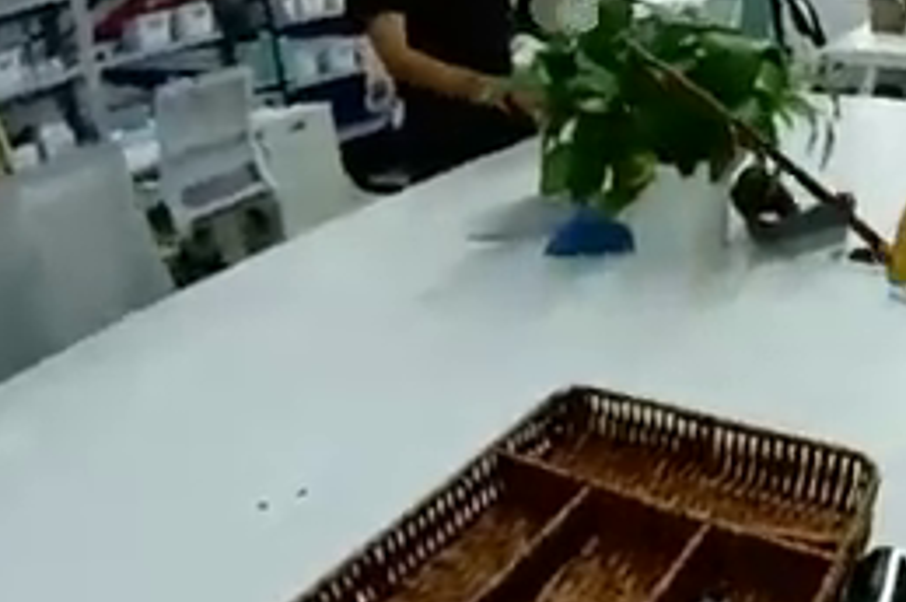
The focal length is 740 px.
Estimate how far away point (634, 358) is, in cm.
69.2
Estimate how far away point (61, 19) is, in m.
4.019
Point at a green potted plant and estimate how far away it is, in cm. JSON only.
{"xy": [634, 127], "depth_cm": 79.5}
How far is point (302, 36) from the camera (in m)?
4.925
